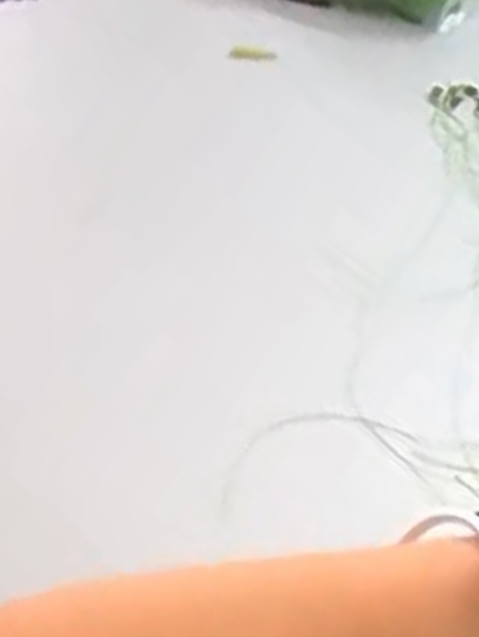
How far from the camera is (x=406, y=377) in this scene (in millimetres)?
390

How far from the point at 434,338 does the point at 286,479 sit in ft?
0.29

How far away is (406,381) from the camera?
1.273 ft

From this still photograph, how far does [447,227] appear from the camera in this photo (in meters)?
0.46

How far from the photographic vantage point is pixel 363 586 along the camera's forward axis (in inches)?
9.93

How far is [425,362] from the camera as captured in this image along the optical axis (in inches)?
15.62

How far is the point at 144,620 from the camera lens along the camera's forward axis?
0.800 feet

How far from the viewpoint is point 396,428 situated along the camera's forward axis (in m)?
0.37

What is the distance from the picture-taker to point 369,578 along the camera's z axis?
0.831 ft

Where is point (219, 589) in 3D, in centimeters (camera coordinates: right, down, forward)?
(-0.4, 6.0, 24.8)

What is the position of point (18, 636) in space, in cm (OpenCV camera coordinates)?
(-4.7, 6.8, 23.9)

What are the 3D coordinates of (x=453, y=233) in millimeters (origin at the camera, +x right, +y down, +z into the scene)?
(84, -33, 458)

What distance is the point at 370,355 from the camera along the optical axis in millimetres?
396
